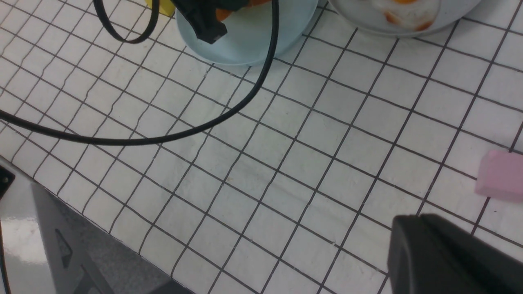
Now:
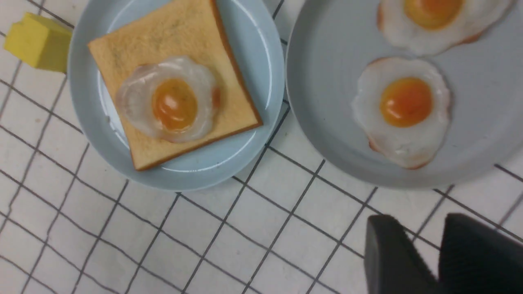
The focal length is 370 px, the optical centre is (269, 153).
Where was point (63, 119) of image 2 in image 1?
[164, 43]
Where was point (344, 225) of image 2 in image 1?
[370, 81]
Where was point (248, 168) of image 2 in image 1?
[293, 53]
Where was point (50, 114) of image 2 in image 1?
[155, 42]
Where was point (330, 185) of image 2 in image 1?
[356, 53]
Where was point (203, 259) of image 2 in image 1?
[259, 125]
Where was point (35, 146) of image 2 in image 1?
[140, 64]
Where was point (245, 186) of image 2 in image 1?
[292, 66]
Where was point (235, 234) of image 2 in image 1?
[285, 101]
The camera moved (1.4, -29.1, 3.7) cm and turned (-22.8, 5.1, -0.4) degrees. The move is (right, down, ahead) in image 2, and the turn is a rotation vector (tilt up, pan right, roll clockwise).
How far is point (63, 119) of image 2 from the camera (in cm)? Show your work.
Same point in image 1: (164, 43)
Lens distortion: small
Corrected for the turn = (164, 43) rotated by (22.8, -5.1, 0.4) degrees = (98, -160)
Disparity in y = -160 - 119 = -279 px
Pixels from centre = -160 - 153 = -313 px
Depth = (focal length · move down - pixels from centre · move ahead) / disparity = (370 · (-29.1) - (-313) · 3.7) / (-279) = (-10767 - (-1158.1)) / (-279) = -9608.9 / (-279) = 34.4 cm
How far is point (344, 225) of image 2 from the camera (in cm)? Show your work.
Same point in image 1: (370, 81)
Lens distortion: small
Corrected for the turn = (370, 81) rotated by (22.8, -5.1, 0.4) degrees = (351, -90)
Disparity in y = -90 - 225 = -315 px
Pixels from centre = -90 - 153 = -243 px
Depth = (focal length · move down - pixels from centre · move ahead) / disparity = (370 · (-29.1) - (-243) · 3.7) / (-315) = (-10767 - (-899.1)) / (-315) = -9867.9 / (-315) = 31.3 cm
